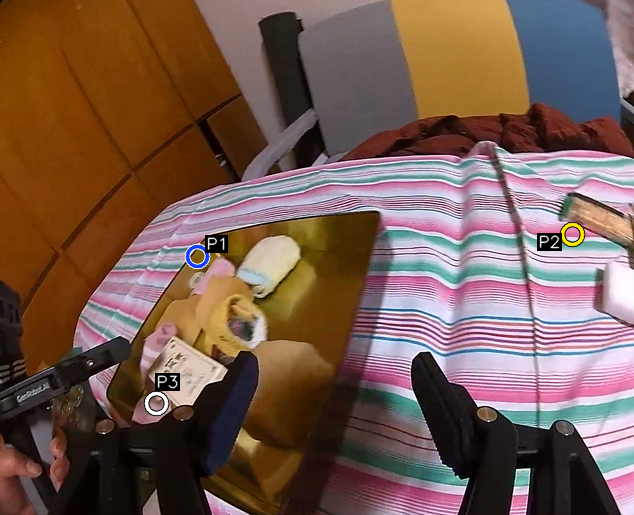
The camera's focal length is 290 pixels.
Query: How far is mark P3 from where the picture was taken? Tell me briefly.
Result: Estimated at 231 mm.
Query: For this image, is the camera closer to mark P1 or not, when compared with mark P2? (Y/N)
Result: N
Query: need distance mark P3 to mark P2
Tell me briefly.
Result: About 479 mm.
